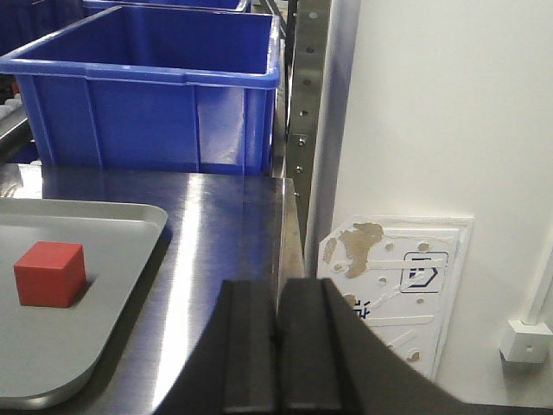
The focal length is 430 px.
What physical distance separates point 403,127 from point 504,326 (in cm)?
51.2

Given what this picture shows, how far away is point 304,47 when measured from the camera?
665mm

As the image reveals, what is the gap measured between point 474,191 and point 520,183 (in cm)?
8.2

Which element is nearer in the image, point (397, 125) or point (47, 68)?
point (47, 68)

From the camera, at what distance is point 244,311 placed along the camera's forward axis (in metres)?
0.10

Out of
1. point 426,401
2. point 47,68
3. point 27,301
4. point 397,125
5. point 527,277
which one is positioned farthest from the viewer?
point 527,277

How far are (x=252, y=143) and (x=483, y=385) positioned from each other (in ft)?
2.77

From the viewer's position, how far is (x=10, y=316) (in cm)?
31.7

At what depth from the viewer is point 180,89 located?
21.54 inches

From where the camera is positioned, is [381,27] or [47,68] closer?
[47,68]

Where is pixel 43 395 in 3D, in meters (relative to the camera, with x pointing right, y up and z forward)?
(-0.134, -0.115, 0.246)

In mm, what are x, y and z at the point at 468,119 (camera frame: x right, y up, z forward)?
(344, 134, 781)

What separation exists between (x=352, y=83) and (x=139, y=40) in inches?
18.90

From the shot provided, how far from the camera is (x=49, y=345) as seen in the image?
0.30 meters

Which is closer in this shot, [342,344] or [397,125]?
[342,344]

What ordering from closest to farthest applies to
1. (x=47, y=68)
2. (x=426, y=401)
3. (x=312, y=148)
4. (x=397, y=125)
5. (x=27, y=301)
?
1. (x=426, y=401)
2. (x=27, y=301)
3. (x=47, y=68)
4. (x=312, y=148)
5. (x=397, y=125)

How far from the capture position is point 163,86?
0.54 meters

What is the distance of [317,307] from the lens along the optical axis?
0.10 meters

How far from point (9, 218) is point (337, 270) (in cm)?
60.2

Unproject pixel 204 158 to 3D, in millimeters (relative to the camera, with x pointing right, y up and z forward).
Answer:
(-103, 49, 603)

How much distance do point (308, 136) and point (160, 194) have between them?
29.5 cm

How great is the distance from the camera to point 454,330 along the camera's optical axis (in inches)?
37.80

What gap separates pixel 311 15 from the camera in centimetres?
64.4
